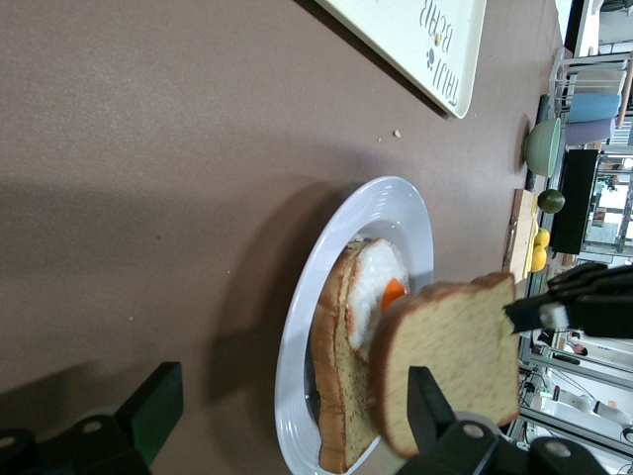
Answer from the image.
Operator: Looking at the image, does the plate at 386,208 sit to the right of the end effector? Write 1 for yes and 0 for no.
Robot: 1
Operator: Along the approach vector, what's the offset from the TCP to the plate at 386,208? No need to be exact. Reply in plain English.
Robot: To be level with the plate at 386,208, the gripper must still advance 11 cm.
